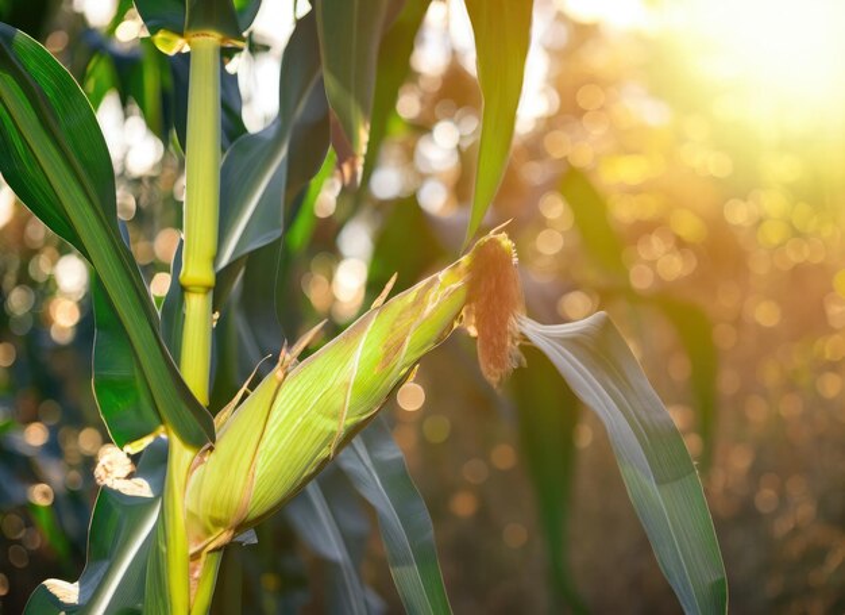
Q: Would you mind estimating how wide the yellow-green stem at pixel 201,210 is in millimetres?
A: Approximately 20 mm
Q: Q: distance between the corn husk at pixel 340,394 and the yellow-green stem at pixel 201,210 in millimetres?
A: Approximately 146 mm
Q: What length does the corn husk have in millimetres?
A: Approximately 248 mm
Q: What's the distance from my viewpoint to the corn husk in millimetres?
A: Approximately 859 mm
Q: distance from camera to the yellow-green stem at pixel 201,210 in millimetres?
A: Approximately 894 mm
